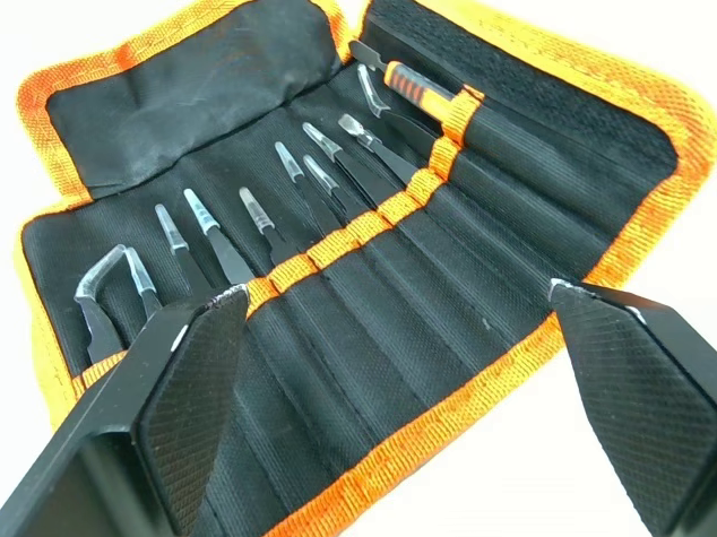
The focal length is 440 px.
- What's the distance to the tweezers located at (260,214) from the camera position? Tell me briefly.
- It's about 16.8 cm away.
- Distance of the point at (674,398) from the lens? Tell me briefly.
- Roughly 6.3 cm.
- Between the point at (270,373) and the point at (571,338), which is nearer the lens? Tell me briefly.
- Closer: the point at (571,338)
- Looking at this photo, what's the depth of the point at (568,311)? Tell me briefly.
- Estimated at 9.6 cm.
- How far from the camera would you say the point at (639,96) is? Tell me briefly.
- About 11.9 cm from the camera.
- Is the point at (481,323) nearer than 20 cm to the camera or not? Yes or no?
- yes
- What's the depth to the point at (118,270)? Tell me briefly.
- Estimated at 16.0 cm.
